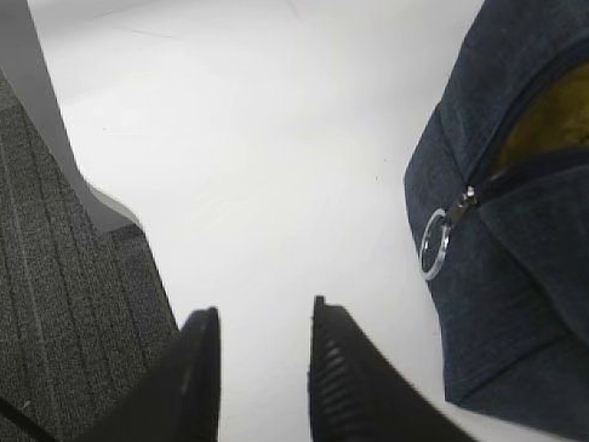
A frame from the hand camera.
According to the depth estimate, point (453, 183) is 244 mm from the camera.
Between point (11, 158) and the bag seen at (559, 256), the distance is 1312 mm.
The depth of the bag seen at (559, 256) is 157 mm.
